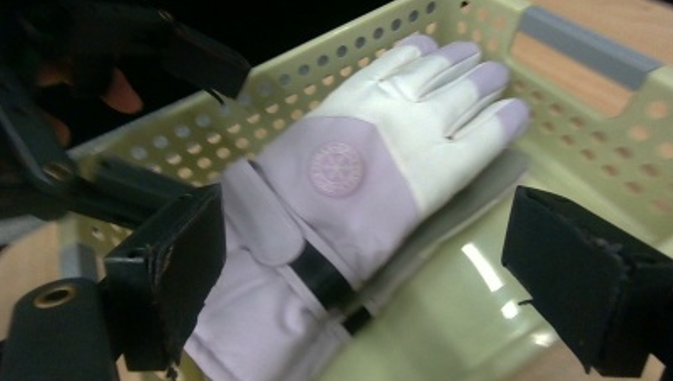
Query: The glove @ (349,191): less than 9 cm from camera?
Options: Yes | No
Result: No
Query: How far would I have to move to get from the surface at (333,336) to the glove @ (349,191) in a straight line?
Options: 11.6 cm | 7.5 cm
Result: 7.5 cm
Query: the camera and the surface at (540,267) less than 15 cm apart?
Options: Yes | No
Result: Yes
